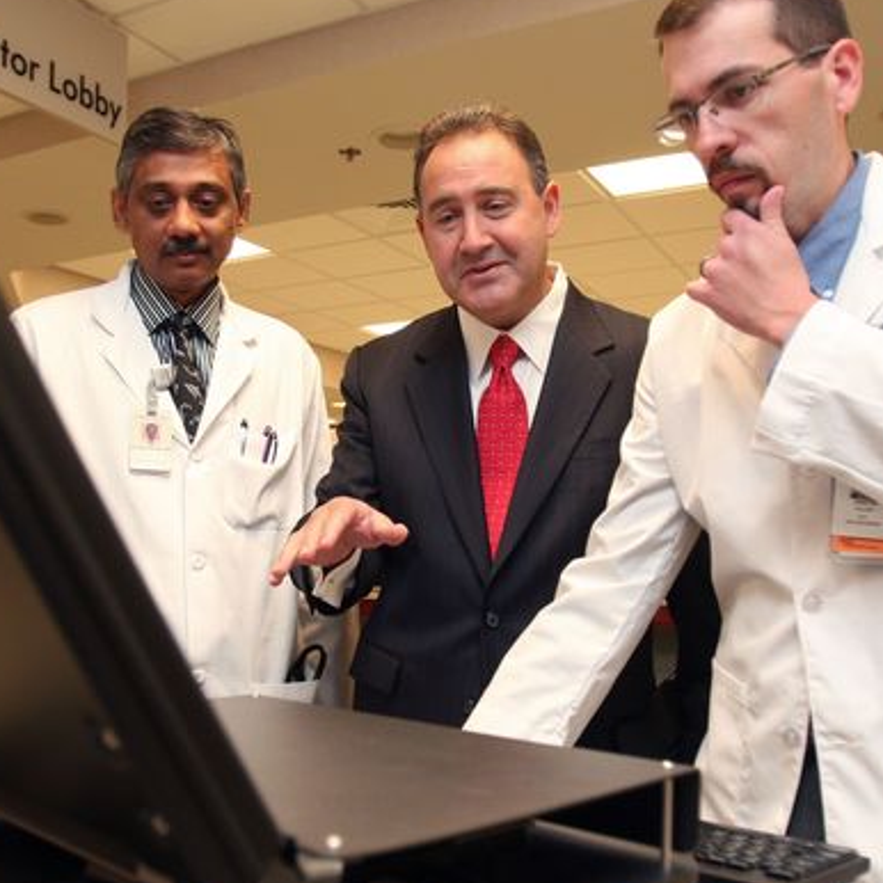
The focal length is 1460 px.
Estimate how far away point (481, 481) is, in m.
1.74
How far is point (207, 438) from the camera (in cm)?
200.5
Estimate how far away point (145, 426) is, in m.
1.99
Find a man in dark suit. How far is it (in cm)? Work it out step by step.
Pixel: (486, 458)
Edge pixels: (467, 714), (472, 110)
Size in pixels = √((472 - 467)² + (714 - 110)²) = 604 px
Actual size ≈ 72.2 cm
Distance from the camera = focal length · actual size / size in pixels = 1460 · 72.2 / 604 = 174.5 cm
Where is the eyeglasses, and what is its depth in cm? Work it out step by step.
Pixel: (724, 99)
Edge pixels: (655, 136), (831, 44)
Size in pixels = √((831 - 655)² + (136 - 44)²) = 199 px
Actual size ≈ 17.5 cm
Distance from the camera = focal length · actual size / size in pixels = 1460 · 17.5 / 199 = 128.4 cm
